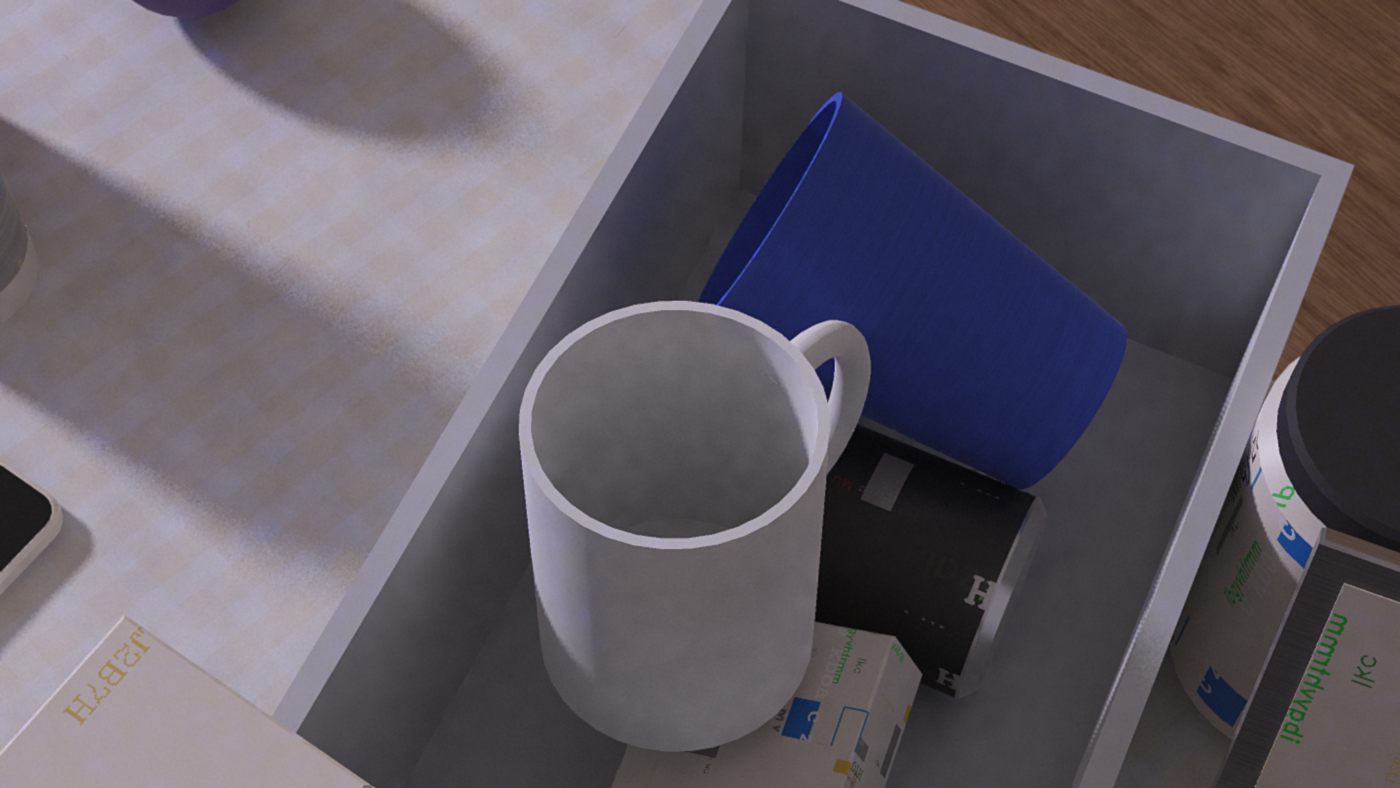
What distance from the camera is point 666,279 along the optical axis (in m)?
0.744

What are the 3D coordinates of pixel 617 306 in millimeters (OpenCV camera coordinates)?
(-26, -27, 698)

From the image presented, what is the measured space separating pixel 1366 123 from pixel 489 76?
4.467ft

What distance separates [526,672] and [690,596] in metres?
0.158

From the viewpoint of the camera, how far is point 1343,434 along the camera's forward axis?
1.895ft

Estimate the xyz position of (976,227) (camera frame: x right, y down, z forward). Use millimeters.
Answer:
(80, -48, 644)

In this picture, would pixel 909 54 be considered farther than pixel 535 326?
Yes

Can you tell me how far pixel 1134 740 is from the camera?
27.26 inches

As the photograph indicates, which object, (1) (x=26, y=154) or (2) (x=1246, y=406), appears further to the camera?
(1) (x=26, y=154)

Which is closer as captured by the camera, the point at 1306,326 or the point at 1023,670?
the point at 1023,670

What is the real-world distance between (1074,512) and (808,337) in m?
0.174

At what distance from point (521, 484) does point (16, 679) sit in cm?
17.4

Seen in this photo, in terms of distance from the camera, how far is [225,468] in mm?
736

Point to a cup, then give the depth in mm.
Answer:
(922, 299), 630 mm

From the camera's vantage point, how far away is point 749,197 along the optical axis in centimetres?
79.1

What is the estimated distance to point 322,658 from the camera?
0.572 meters

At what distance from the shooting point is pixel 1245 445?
1.996ft

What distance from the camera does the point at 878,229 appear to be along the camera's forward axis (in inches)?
24.65
